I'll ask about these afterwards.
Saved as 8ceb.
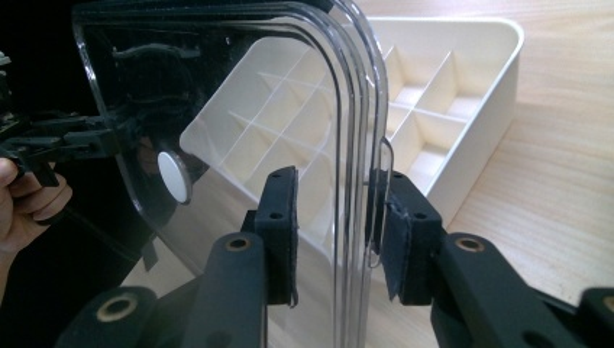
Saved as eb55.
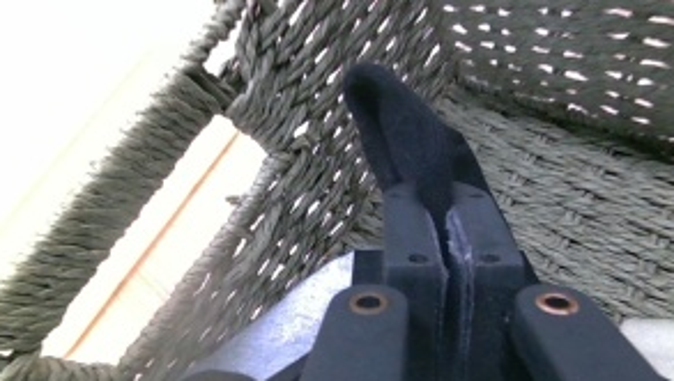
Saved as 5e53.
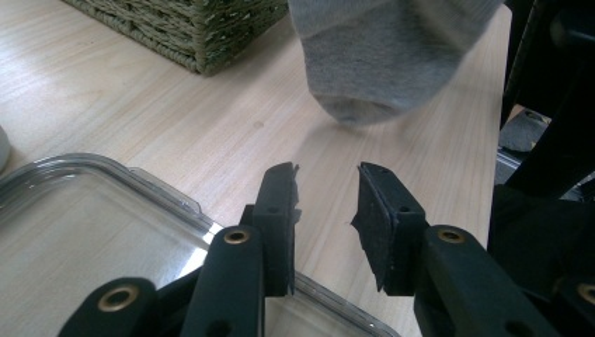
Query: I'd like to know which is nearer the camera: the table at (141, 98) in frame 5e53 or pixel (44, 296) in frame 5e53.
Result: pixel (44, 296) in frame 5e53
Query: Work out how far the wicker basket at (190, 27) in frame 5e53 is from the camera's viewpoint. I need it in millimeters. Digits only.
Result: 175
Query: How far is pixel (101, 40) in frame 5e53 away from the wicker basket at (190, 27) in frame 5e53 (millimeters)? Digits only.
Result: 73
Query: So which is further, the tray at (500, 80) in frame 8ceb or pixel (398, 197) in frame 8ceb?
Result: tray at (500, 80) in frame 8ceb
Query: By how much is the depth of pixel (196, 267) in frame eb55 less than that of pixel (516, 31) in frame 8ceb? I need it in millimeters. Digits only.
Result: 38
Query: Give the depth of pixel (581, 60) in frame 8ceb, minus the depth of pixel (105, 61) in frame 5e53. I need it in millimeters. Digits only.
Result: 57
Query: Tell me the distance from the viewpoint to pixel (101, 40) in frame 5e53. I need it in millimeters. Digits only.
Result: 201
